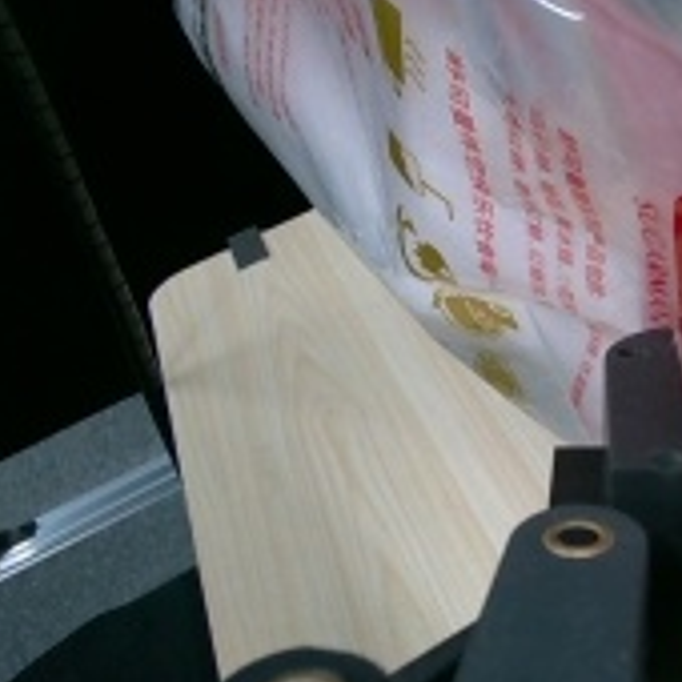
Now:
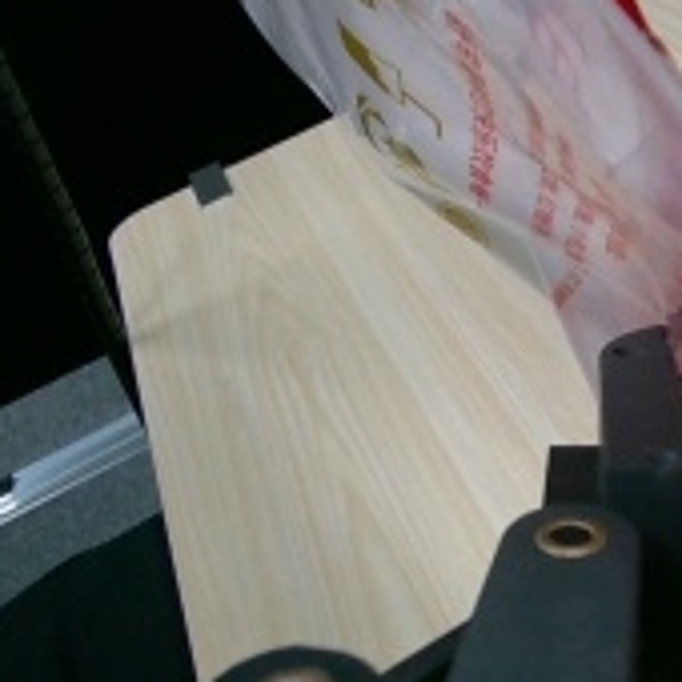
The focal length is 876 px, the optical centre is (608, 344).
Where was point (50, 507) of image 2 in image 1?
[72, 551]
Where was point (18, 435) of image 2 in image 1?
[41, 479]
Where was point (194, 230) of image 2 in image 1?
[231, 293]
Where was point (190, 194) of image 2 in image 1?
[227, 258]
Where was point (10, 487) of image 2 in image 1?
[32, 531]
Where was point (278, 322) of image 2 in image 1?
[313, 388]
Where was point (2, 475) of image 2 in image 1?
[25, 519]
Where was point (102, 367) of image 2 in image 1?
[126, 411]
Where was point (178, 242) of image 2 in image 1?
[215, 305]
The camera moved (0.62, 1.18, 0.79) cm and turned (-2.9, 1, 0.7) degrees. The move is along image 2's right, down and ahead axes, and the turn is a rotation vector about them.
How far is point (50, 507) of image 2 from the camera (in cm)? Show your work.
Match in image 1: (72, 551)
Lens distortion: small
Without the rotation = (72, 551) rotated by (2.9, -1, -0.7) degrees = (59, 513)
Disparity in x = 59 − 50 = 9 px, too small to triangulate
Depth ≈ 124.4 cm
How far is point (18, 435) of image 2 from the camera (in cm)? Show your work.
Match in image 1: (41, 479)
Lens distortion: small
Without the rotation = (41, 479) rotated by (2.9, -1, -0.7) degrees = (24, 442)
Disparity in y = 442 − 435 = 7 px, too small to triangulate
Depth ≈ 136.8 cm
